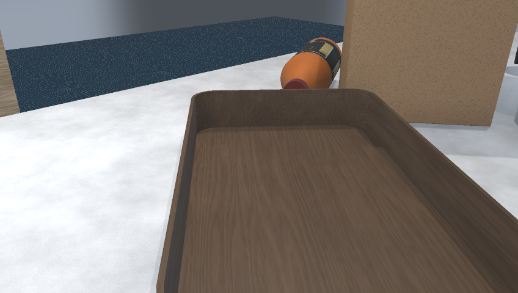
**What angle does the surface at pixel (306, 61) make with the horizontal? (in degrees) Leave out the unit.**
28

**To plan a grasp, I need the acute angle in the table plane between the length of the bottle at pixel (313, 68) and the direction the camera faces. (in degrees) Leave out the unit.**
17

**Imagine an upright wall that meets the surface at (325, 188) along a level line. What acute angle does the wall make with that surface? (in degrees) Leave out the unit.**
90

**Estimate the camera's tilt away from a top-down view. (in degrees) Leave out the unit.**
65

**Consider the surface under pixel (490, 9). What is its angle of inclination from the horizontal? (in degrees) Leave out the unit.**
90

